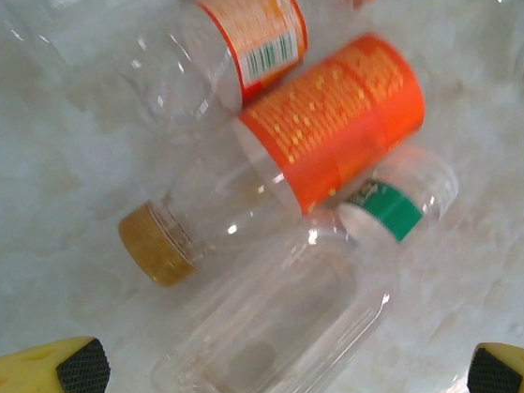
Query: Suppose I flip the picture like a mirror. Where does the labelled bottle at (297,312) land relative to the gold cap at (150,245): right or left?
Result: Left
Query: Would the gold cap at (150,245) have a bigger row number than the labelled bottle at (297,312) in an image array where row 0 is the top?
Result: No
